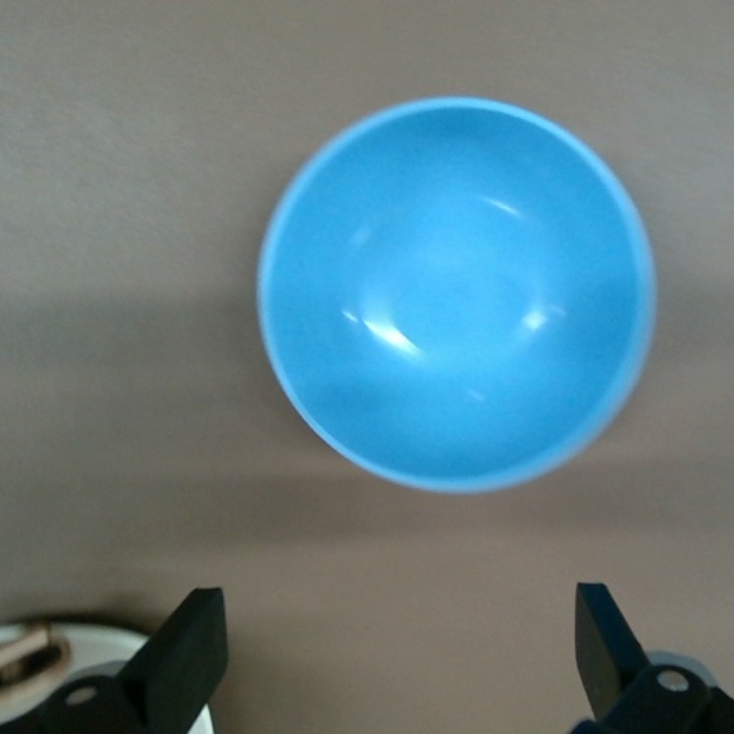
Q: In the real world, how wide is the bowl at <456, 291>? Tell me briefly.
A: Close to 14.1 cm.
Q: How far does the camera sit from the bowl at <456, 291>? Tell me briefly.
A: 25.3 cm or so.
